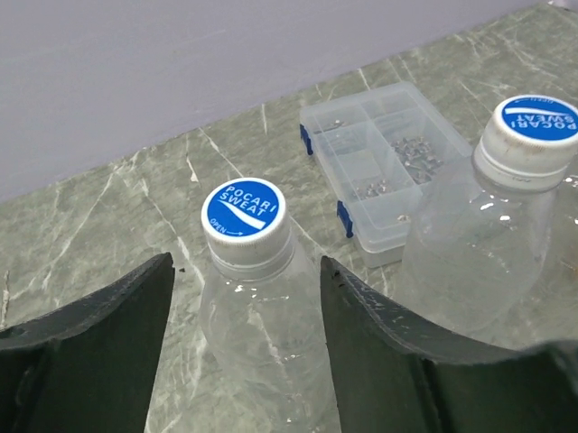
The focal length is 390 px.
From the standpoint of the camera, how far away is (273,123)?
0.51 meters

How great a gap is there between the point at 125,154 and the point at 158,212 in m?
0.12

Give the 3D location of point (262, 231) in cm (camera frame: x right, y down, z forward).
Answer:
(-0.8, 0.5, 11.9)

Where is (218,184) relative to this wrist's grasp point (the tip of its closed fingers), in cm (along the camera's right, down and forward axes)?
(-6.5, -5.5, 29.3)

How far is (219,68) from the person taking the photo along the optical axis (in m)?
0.48

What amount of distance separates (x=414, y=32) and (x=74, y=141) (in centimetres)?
48.5

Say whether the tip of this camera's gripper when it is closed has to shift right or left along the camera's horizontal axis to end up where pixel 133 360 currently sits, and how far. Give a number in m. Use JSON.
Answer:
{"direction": "left", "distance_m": 0.024}

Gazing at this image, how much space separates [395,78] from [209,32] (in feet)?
0.83

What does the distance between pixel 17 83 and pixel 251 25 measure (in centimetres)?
26.7

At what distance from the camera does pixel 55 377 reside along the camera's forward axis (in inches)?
2.40

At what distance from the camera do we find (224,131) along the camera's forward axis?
504 millimetres

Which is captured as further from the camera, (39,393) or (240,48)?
(240,48)

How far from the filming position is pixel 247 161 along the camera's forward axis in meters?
0.46

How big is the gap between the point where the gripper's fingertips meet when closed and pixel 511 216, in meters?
0.11

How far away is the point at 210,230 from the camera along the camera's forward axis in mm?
120

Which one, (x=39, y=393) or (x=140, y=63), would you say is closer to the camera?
(x=39, y=393)

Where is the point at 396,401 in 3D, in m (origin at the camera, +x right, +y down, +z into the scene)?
(0.017, 0.030, 0.063)

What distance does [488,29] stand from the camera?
0.60 meters

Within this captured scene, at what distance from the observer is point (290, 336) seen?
0.505ft

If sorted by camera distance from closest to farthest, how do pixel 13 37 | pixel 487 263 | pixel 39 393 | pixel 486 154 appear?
pixel 39 393 → pixel 486 154 → pixel 487 263 → pixel 13 37

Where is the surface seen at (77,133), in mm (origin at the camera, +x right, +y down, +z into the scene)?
(-256, -101, 452)

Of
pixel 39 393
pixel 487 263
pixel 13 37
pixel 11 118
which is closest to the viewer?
pixel 39 393

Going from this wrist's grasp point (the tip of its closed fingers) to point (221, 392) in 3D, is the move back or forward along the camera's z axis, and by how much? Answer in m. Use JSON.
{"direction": "forward", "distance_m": 0.146}

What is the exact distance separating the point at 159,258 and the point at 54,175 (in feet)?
1.39

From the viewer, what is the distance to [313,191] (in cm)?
42.0

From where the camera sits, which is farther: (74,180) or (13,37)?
(74,180)

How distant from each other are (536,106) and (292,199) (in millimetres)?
284
